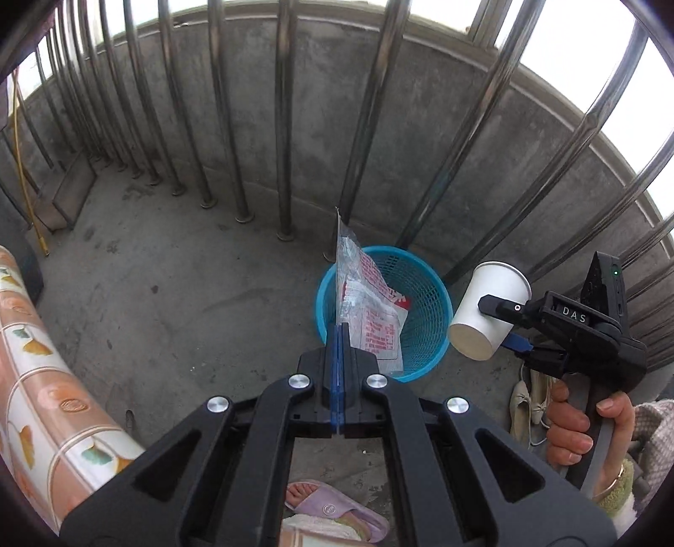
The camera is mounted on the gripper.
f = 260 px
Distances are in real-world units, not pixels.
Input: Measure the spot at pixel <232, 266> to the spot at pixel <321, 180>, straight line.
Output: ~34.1 centimeters.
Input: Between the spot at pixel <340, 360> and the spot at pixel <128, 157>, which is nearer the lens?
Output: The spot at pixel <340, 360>.
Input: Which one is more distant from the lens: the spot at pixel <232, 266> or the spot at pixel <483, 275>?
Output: The spot at pixel <232, 266>.
